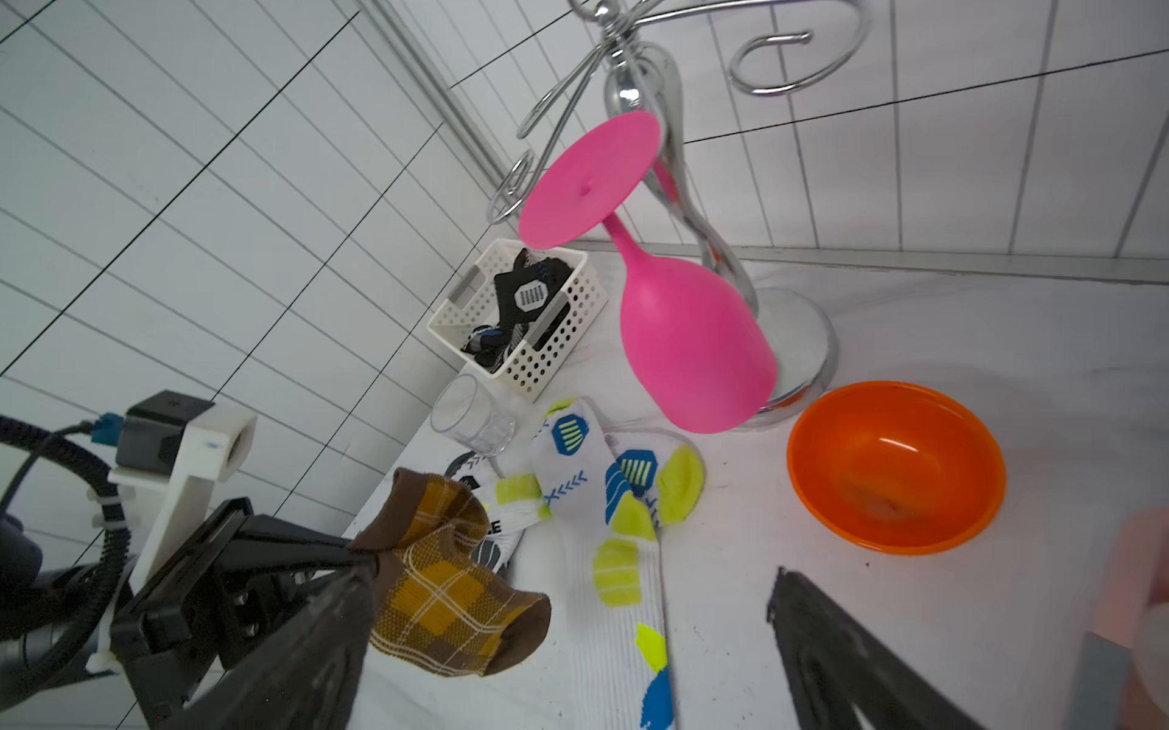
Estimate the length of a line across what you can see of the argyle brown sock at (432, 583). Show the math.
Real span ≈ 13.1 cm
Edge pixels: (380, 511), (496, 672)
Span in the image = √((496 - 380)² + (672 - 511)²) = 198 px
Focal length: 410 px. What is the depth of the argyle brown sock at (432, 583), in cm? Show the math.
Distance = focal length · real span / span in the image = 410 · 13.1 / 198 = 27.1 cm
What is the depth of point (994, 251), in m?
0.368
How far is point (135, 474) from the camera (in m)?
0.199
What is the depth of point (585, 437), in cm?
47.7
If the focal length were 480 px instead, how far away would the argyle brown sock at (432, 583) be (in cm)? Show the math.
Distance = focal length · real span / span in the image = 480 · 13.1 / 198 = 31.8 cm
